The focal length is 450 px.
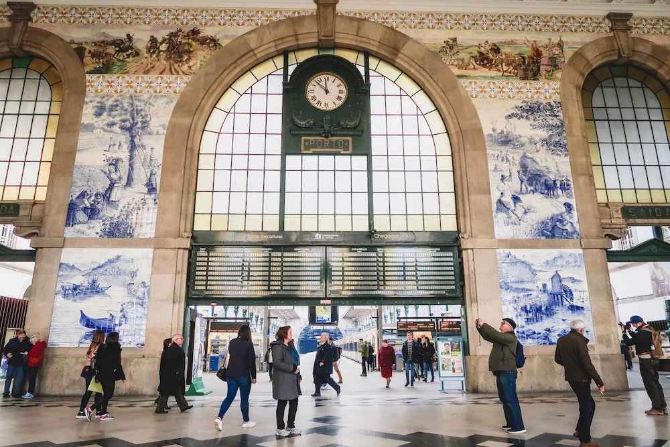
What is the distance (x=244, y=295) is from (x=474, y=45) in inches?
405

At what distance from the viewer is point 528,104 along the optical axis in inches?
533

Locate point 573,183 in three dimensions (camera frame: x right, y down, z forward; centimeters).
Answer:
(689, -116, 1294)

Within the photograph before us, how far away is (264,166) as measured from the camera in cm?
1327

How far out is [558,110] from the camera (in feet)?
44.3

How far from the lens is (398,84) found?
14195 millimetres

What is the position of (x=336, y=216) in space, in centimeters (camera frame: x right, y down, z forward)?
(5, -19, 1294)

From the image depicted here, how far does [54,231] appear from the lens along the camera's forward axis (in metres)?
11.9

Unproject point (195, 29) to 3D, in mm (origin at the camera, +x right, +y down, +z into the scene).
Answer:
(-4275, -5974, 13758)

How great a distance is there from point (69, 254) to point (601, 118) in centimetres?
1614

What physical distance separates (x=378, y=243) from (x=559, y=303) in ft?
16.7

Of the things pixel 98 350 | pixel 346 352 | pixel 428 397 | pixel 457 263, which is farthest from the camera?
pixel 346 352

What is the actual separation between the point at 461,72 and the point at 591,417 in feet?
36.0

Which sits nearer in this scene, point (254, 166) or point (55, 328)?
point (55, 328)

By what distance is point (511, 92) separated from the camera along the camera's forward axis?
13.6m

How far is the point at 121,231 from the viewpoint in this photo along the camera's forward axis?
39.6ft

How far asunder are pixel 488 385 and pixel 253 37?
1197 centimetres

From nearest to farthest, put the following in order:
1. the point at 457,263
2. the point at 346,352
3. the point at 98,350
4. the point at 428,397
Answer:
1. the point at 98,350
2. the point at 428,397
3. the point at 457,263
4. the point at 346,352

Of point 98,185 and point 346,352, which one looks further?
point 346,352

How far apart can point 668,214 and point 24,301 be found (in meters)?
23.5

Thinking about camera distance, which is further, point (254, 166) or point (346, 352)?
point (346, 352)

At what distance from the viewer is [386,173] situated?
43.9 ft

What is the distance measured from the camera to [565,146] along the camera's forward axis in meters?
13.3
